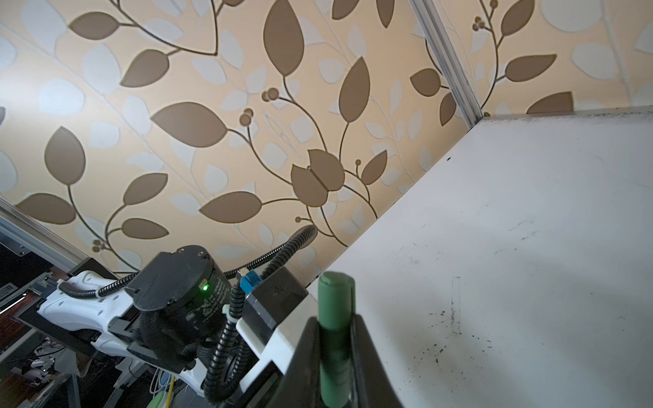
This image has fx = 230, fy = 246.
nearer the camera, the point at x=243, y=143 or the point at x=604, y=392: The point at x=604, y=392.
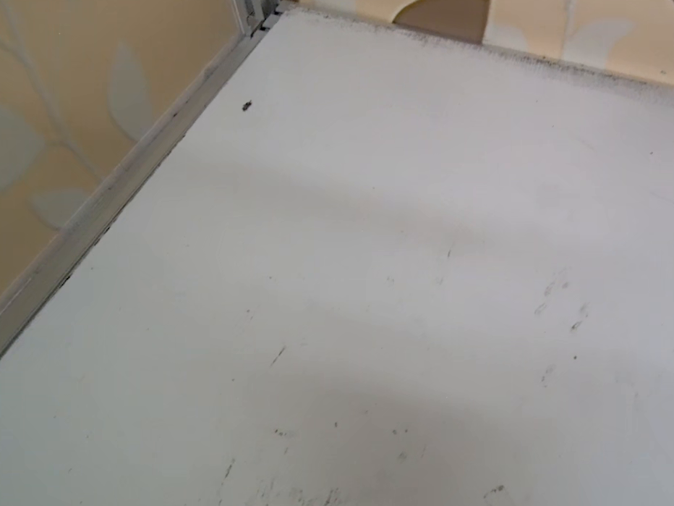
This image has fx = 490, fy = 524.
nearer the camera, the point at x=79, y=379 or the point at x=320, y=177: The point at x=79, y=379.
